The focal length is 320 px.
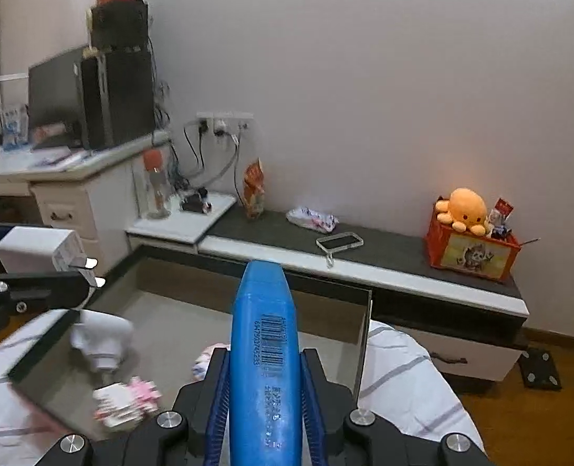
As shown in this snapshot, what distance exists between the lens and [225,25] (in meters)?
1.055

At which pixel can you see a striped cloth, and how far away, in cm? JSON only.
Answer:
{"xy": [405, 390], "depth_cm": 26.8}

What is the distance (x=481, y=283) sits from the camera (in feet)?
3.247

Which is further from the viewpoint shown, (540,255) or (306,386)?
(540,255)

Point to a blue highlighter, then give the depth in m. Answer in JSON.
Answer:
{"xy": [266, 369], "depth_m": 0.099}

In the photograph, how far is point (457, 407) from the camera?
249 mm

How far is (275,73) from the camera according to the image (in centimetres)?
111.2

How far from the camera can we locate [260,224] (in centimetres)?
124.2

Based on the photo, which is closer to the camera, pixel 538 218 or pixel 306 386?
pixel 306 386

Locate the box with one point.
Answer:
[360, 337]

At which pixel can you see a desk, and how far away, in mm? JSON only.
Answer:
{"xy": [59, 170], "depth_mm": 846}

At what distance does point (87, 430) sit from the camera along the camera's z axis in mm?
200

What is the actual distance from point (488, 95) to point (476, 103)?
6.1 centimetres

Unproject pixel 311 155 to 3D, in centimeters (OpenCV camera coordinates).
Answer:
(9.5, -30.0, 122.6)

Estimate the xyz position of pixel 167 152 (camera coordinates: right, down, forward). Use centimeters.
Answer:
(-50.6, -35.7, 130.3)

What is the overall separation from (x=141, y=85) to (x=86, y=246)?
2.129ft

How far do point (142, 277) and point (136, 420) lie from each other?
0.207 meters

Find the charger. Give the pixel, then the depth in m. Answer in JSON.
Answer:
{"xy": [33, 246], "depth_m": 0.123}

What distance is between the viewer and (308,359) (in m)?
0.104

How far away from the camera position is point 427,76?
980 millimetres

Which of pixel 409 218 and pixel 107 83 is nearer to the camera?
pixel 107 83

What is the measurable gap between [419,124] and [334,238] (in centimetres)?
53.6
